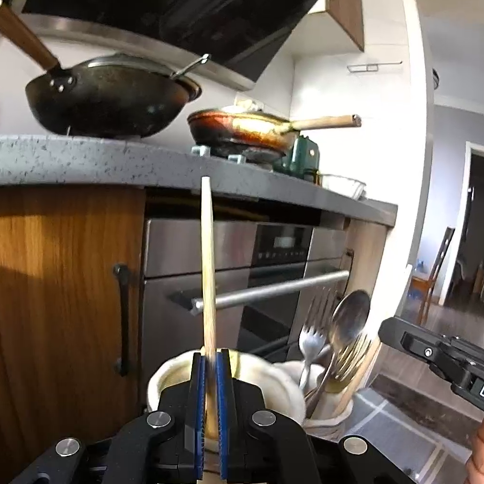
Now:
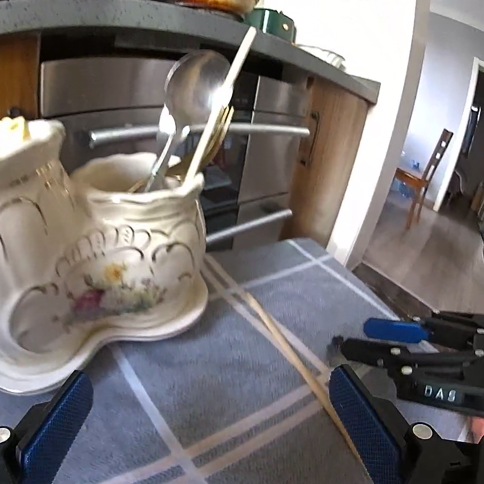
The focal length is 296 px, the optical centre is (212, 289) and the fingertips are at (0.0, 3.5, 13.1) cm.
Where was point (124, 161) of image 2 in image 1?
[279, 380]
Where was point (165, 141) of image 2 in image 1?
[305, 353]
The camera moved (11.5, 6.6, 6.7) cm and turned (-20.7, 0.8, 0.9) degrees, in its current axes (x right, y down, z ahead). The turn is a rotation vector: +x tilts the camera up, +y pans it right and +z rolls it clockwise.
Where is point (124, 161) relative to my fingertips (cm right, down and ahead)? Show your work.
In image 1: (279, 380)
Lens distortion: too large to triangulate
Estimated depth ~ 18.0 cm
Right of the camera ~ -5.9 cm
Down from the camera ~ -8.6 cm
Offset = (right, down, depth) - fingertips = (-5.9, -8.6, 18.0) - (0.0, 3.5, 13.1) = (-5.9, -12.1, 4.9) cm
If I closed now, would that point be between the fingertips? no
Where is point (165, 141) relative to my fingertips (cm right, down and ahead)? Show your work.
In image 1: (305, 353)
Lens distortion: too large to triangulate
Estimated depth ~ 17.9 cm
Right of the camera ~ -3.1 cm
Down from the camera ~ -9.9 cm
Offset = (right, down, depth) - fingertips = (-3.1, -9.9, 17.9) - (0.0, 3.5, 13.1) = (-3.1, -13.4, 4.8) cm
If I closed now, would that point be between the fingertips? no
